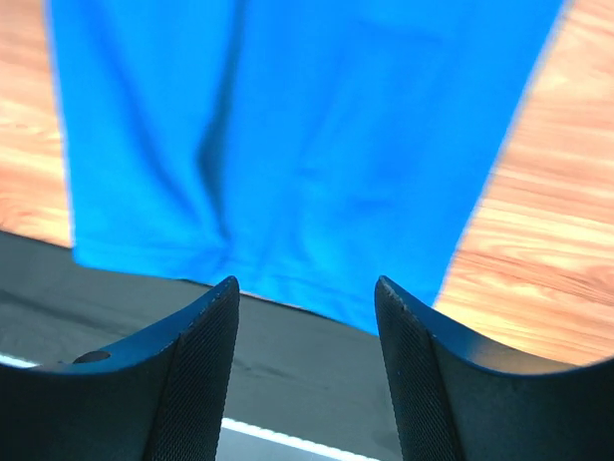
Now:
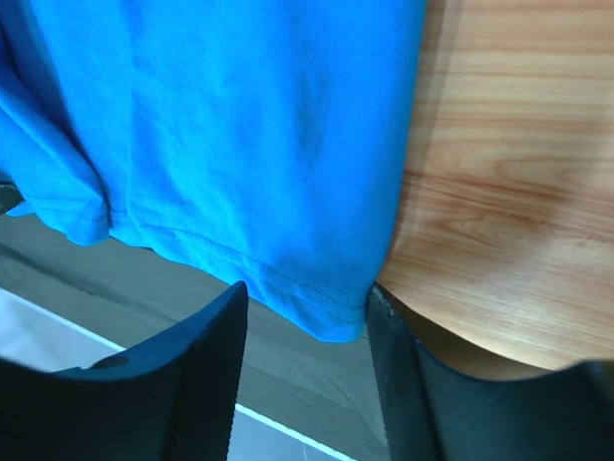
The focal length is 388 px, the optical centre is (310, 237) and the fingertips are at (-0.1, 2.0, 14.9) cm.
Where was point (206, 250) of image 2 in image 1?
[308, 291]
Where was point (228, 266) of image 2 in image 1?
[325, 301]
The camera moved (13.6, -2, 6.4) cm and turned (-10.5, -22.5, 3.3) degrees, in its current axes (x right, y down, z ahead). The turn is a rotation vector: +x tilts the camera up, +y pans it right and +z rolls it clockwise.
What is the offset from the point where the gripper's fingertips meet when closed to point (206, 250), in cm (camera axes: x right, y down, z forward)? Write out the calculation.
Match in image 1: (308, 291)
Lens distortion: small
With the camera's turn undone = (308, 291) rotated by (10.5, 22.5, -3.3) degrees = (469, 215)
Disparity in x = 469 − 206 = 263 px
Pixels from centre = 469 − 310 = 159 px
Depth = (focal length × move right − pixels from centre × move ahead) ÷ disparity = (388 × 13.6 − 159 × 6.4) ÷ 263 = (5276.8 − 1017.6) ÷ 263 = 4259.2 ÷ 263 = 16.2 cm
Right of the camera = (x − centre x) × depth ÷ focal length = (206 − 310) × 16.2 ÷ 388 = -4.3 cm
Down from the camera = (y − centre y) × depth ÷ focal length = (250 − 237) × 16.2 ÷ 388 = 0.5 cm
Offset = (right, down, depth) − fingertips = (-4.3, 0.5, 16.2) − (-0.1, 2.0, 14.9) = (-4.2, -1.5, 1.3) cm
Would closing now pinch that exact spot? no
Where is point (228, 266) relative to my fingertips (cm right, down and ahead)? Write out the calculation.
Match in image 1: (325, 301)
Lens distortion: small
With the camera's turn undone = (325, 301) rotated by (10.5, 22.5, -3.3) degrees = (490, 225)
Disparity in x = 490 − 228 = 262 px
Pixels from centre = 490 − 310 = 180 px
Depth = (focal length × move right − pixels from centre × move ahead) ÷ disparity = (388 × 13.6 − 180 × 6.4) ÷ 262 = (5276.8 − 1152) ÷ 262 = 4124.8 ÷ 262 = 15.7 cm
Right of the camera = (x − centre x) × depth ÷ focal length = (228 − 310) × 15.7 ÷ 388 = -3.3 cm
Down from the camera = (y − centre y) × depth ÷ focal length = (266 − 237) × 15.7 ÷ 388 = 1.2 cm
Offset = (right, down, depth) − fingertips = (-3.3, 1.2, 15.7) − (-0.1, 2.0, 14.9) = (-3.2, -0.8, 0.8) cm
Would closing now pinch that exact spot? maybe
